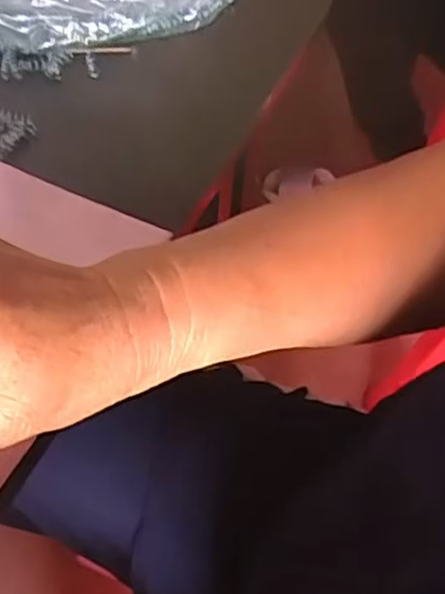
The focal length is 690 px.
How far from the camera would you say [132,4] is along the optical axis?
413mm

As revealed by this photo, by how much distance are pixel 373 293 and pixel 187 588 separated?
25.3 centimetres

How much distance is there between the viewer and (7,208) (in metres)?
0.353

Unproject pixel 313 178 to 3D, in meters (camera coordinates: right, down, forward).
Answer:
(0.176, -0.229, 1.399)

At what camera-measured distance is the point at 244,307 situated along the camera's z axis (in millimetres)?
272

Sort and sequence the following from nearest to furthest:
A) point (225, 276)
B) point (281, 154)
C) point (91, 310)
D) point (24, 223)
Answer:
point (91, 310) → point (225, 276) → point (24, 223) → point (281, 154)

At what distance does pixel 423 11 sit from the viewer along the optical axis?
2.371ft

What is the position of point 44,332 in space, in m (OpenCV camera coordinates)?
(-0.056, 0.011, 0.214)

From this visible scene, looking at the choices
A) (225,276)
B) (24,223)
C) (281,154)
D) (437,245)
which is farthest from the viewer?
(281,154)

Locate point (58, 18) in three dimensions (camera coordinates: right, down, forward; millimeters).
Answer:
(-96, -161, 409)

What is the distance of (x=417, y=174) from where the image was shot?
1.086 ft

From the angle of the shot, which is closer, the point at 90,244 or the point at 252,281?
the point at 252,281

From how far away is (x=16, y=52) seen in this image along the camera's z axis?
16.65 inches

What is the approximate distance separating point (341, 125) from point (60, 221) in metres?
1.390

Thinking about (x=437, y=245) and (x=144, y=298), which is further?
(x=437, y=245)

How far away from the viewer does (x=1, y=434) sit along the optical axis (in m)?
0.213

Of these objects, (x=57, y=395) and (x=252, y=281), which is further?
(x=252, y=281)

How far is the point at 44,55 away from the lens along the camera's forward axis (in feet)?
1.369

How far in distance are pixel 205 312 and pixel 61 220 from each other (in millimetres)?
127

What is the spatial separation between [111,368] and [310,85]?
135.8cm

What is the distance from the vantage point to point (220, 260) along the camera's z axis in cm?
27.9

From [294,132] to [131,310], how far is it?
1449 millimetres

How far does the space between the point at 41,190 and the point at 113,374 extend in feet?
0.517
